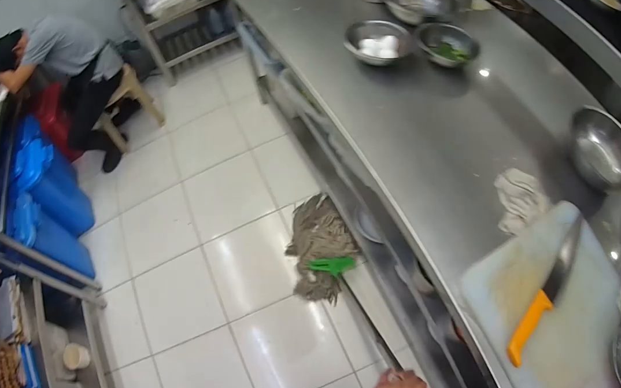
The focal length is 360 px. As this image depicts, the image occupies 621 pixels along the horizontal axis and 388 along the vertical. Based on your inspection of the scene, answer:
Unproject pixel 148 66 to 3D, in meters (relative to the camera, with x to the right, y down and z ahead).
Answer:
(-1.122, -0.948, 2.237)

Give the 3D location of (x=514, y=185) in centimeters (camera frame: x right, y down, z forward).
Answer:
(41.2, -3.1, 63.7)

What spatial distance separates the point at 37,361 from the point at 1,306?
10.51 inches

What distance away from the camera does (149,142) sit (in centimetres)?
196.0

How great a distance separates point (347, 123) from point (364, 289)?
33.19 inches

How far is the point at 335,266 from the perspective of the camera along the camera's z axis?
137.9 centimetres

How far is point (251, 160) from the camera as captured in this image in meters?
1.813

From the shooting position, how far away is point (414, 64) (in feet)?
2.849

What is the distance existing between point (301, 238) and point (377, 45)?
0.936m

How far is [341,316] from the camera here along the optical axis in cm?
138.9

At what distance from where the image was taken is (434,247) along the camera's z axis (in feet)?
2.032

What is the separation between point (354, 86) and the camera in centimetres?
86.0

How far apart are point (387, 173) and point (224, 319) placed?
1052 mm

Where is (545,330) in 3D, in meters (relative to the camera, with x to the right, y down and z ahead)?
(0.414, 0.218, 0.486)

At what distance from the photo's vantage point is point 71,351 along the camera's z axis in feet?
3.750

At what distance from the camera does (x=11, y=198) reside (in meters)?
1.169
